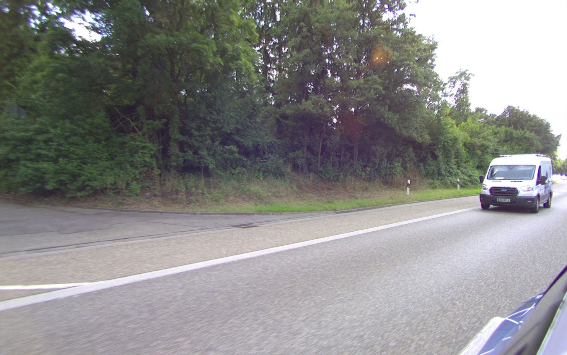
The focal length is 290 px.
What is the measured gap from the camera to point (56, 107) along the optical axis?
31.1ft

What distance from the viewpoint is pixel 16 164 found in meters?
9.46

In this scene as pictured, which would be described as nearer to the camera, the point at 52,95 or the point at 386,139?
the point at 52,95

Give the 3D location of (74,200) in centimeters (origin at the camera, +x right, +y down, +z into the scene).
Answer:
(-656, 82, 938)

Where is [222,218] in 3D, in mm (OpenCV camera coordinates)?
(-1832, 1360, 9399)

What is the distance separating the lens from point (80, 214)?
8.51m

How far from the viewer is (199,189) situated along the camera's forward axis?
37.2ft

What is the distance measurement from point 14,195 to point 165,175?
4749 millimetres

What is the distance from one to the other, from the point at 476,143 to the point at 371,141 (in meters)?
23.6

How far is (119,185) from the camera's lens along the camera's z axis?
9913mm

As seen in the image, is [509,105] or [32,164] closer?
[32,164]

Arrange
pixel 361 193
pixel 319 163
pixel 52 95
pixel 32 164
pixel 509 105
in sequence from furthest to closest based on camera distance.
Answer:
1. pixel 509 105
2. pixel 319 163
3. pixel 361 193
4. pixel 52 95
5. pixel 32 164

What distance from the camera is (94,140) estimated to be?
998 cm

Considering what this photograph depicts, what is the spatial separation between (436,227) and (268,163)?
7885mm

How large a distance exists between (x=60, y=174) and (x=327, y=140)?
13.5 m

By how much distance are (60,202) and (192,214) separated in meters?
4.14

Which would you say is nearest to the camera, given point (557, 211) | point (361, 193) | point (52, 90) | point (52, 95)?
point (52, 90)

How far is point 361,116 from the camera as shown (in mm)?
18174

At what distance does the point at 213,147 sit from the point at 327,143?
299 inches

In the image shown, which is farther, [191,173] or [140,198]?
[191,173]

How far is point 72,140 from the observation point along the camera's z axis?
9.39m

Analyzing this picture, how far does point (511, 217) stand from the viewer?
1034cm

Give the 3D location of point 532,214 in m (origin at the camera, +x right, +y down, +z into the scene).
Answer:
(9.84, 1.50, 11.43)
